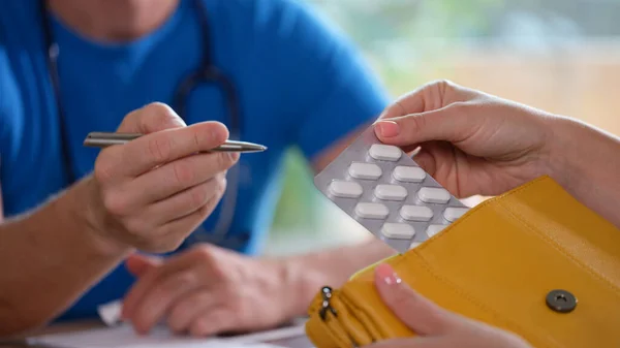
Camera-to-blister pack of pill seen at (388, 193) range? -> About 27.6 in.
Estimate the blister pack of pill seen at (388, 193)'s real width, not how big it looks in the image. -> 2.1 in
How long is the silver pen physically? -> Around 4.7 in, longest side.
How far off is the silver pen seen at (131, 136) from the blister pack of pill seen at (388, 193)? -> About 7.1 in, straight-line.
